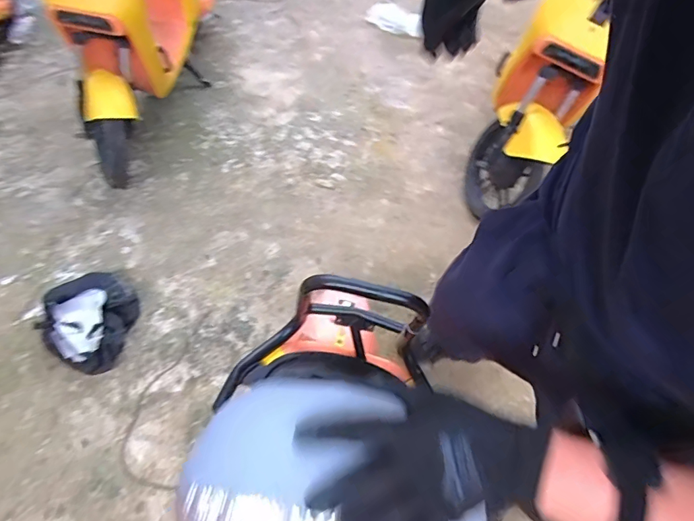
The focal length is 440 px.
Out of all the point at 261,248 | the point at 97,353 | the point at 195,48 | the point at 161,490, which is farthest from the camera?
the point at 195,48

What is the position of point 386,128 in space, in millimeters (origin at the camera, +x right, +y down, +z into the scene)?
(185, -626, 2053)

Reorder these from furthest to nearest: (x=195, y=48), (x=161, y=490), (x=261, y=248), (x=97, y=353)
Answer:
(x=195, y=48) → (x=261, y=248) → (x=97, y=353) → (x=161, y=490)

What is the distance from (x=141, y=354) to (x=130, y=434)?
0.233 meters

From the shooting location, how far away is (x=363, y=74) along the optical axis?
235.6cm

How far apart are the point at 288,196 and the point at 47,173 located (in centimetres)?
104.9

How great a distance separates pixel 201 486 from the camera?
370mm

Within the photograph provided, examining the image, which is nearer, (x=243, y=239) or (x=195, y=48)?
(x=243, y=239)

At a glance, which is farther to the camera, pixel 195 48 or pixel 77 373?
pixel 195 48

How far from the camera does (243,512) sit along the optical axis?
13.62 inches

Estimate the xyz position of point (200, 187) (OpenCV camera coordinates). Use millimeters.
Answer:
(-610, -308, 1845)

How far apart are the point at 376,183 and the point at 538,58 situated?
755mm

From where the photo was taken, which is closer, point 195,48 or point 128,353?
point 128,353

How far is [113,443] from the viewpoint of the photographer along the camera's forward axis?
1.239 meters

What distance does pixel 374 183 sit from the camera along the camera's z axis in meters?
1.841

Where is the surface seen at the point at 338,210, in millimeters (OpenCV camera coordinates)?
(-35, -198, 1728)

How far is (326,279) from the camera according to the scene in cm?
55.6

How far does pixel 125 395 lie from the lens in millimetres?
1296

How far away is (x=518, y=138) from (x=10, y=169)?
2072 mm

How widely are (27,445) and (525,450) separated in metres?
1.437

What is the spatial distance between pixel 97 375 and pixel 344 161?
1211 mm

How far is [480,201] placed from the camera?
1.637 metres

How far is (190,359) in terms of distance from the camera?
1.376 meters
